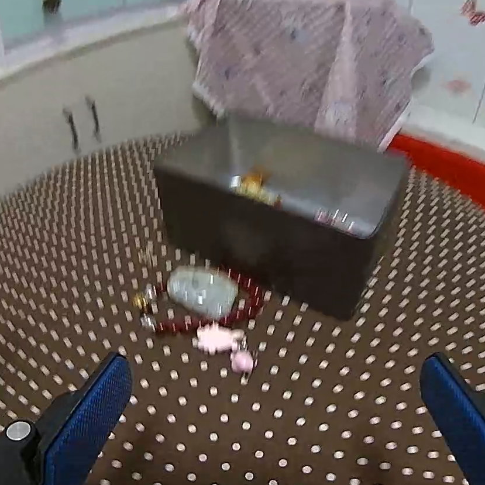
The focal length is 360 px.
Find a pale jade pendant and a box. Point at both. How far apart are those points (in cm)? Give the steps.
Pale jade pendant: at (202, 289), depth ≈ 21.5 cm
Box: at (316, 245), depth ≈ 18.5 cm
Difference in the image plane ≈ 7.0 cm
Depth difference = 21.5 - 18.5 = 3.0 cm
Total distance = sqrt(difference in the image plane^2 + depth difference^2) = sqrt(7.0^2 + 3.0^2) = 7.6 cm
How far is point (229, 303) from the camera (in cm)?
21.4
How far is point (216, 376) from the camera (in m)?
0.18
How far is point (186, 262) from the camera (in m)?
0.24
